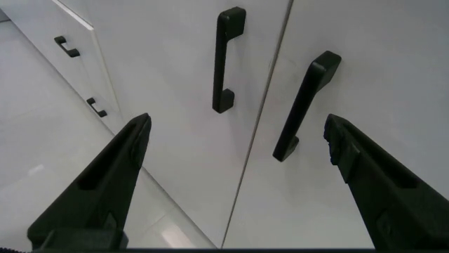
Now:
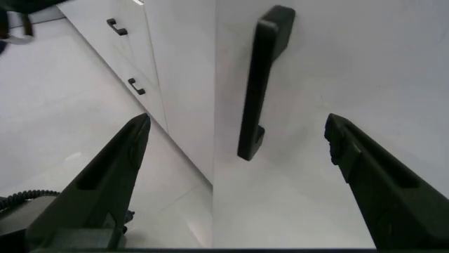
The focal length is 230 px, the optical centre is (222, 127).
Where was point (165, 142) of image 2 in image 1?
hidden
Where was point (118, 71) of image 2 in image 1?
[75, 87]
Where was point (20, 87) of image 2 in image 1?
out of view
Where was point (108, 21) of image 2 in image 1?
[56, 39]
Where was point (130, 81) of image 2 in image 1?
[89, 101]
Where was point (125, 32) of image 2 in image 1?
[77, 53]
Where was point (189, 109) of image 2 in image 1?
[155, 143]
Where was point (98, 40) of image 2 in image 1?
[50, 52]
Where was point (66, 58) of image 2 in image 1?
[14, 69]
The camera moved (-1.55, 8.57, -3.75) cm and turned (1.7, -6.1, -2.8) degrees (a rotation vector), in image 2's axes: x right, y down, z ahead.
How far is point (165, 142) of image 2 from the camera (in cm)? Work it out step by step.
In image 1: hidden, so can't triangulate
Depth ≈ 89.5 cm
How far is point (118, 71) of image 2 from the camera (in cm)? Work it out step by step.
In image 1: (75, 87)
Lens distortion: small
Corrected for the turn = (75, 87) rotated by (-1.7, 6.1, 2.8) degrees = (110, 90)
Parallax in y = 90 - 71 = 19 px
Pixels from centre = 90 - 127 = -37 px
Depth = (focal length * move down - pixels from centre * move ahead) / parallax = (230 * 8.57 - (-37) * (-3.75)) / 19 = (1971.1 - 138.75) / 19 = 1832.35 / 19 = 96.4 cm
